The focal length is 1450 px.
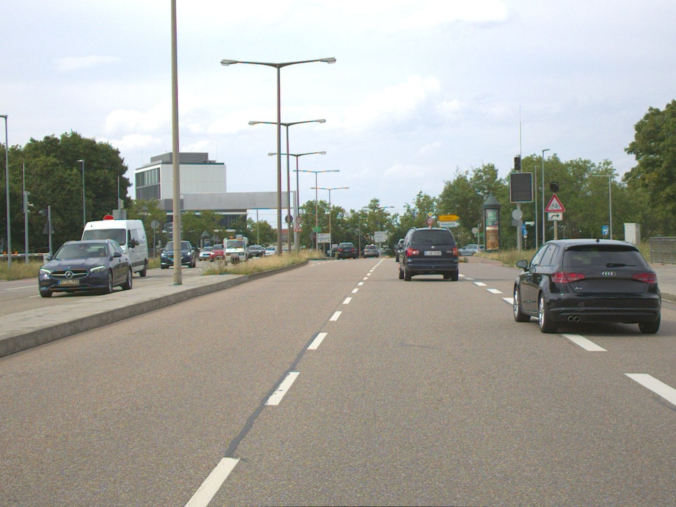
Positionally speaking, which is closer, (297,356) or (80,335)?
(297,356)

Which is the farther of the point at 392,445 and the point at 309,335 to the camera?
the point at 309,335

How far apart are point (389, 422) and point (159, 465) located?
2.76 m

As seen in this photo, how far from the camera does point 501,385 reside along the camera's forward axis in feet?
47.3

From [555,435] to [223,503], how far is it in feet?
12.1

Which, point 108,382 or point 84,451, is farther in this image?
point 108,382

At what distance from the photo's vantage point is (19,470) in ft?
29.6

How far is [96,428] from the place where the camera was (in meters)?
10.9

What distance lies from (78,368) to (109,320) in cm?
658

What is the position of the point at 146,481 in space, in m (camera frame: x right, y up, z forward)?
(-1.14, -1.35, 8.67)

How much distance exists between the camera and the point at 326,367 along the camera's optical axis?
16.2m

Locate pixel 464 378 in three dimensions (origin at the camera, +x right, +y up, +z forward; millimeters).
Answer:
(1303, -1287, 14964)

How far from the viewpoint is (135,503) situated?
7898 mm

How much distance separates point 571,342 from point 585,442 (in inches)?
380

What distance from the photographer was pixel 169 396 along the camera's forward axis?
520 inches

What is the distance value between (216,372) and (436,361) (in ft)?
9.27

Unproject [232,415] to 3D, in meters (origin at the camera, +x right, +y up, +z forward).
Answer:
(-0.86, -1.31, 11.81)

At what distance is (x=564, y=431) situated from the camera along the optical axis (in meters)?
11.1

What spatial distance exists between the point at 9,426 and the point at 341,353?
295 inches

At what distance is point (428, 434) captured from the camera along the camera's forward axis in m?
10.9

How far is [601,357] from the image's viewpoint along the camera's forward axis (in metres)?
17.7

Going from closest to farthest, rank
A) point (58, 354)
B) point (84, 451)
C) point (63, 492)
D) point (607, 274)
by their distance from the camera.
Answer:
point (63, 492) → point (84, 451) → point (58, 354) → point (607, 274)

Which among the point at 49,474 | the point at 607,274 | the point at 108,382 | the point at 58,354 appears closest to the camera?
the point at 49,474
